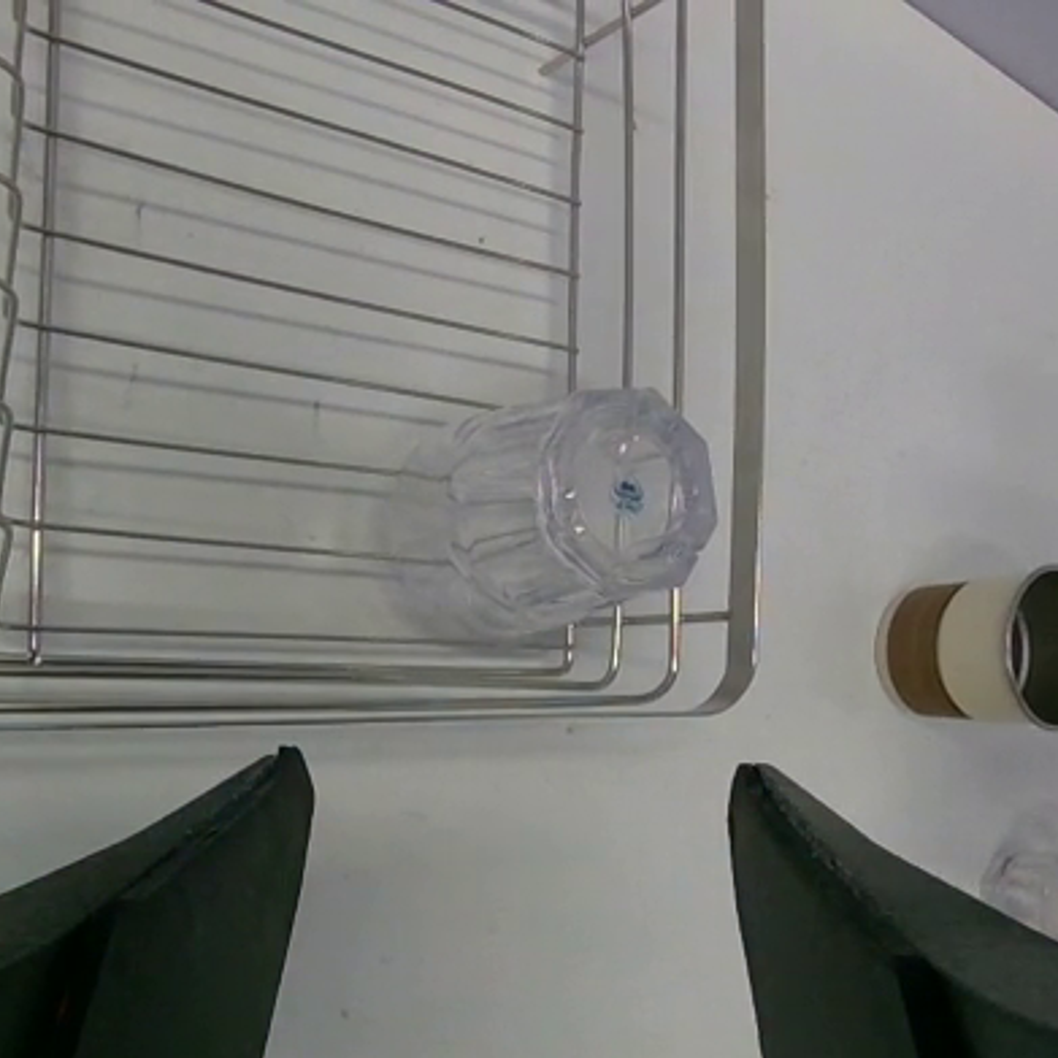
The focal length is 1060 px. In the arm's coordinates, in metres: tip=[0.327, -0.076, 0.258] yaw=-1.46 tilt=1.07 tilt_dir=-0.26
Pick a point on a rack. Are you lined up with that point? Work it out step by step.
Rack: at (239, 244)
Going straight down, the gripper lands at: (144, 748)
Error right in the picture ≈ 0.023 m
Error up in the picture ≈ 0.180 m
Picture right, in the arm's axes = (cos(yaw), sin(yaw)) = (cos(-1.46), sin(-1.46)) = (0.111, -0.994)
Picture up, in the arm's axes = (-sin(yaw), cos(yaw)) = (0.994, 0.111)
Move = error right × picture right + error up × picture up = 0.023 × (0.111, -0.994) + 0.180 × (0.994, 0.111) = (0.181, -0.003) m
New position = tip + move = (0.327, -0.076) + (0.181, -0.003) = (0.508, -0.079) m
Distance to move = √(0.181² + (-0.003)²) = 0.181 m
Lined up (within 0.02 m)? 0.181 ≥ 0.02, so no
